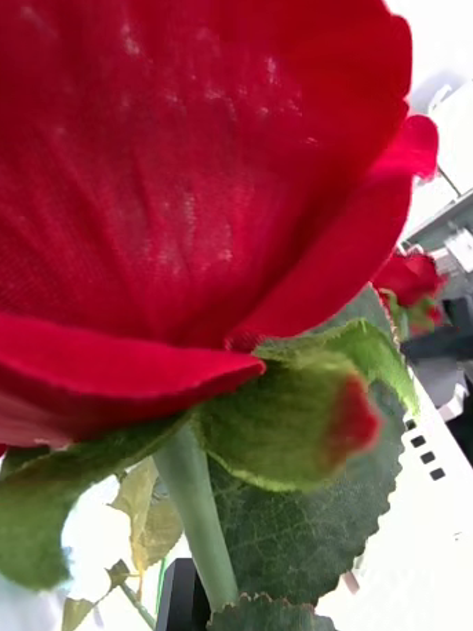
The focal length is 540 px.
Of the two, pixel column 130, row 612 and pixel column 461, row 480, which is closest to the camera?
Pixel column 130, row 612

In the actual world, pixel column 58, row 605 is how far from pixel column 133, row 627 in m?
Approx. 0.058 m

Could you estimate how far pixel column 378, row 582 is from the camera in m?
Approx. 0.623 m

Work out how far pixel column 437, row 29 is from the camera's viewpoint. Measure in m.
Approx. 2.668 m

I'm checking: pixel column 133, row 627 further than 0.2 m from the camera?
Yes

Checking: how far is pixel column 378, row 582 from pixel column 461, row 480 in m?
Approx. 0.205 m

